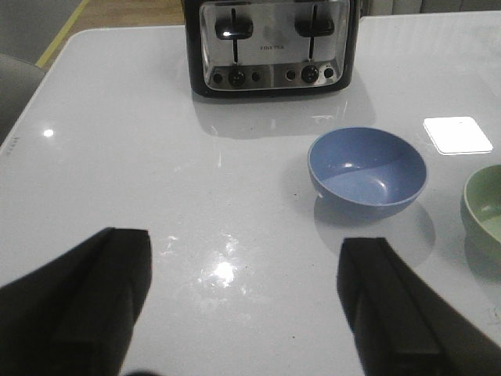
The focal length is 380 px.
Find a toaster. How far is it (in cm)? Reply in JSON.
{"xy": [251, 47], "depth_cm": 58.0}
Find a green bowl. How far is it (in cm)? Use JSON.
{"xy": [481, 200], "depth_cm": 44.4}
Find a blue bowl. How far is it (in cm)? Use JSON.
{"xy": [365, 170], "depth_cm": 50.4}
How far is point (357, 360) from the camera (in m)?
0.35
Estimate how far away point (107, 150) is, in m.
0.57
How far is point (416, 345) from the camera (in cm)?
7.1
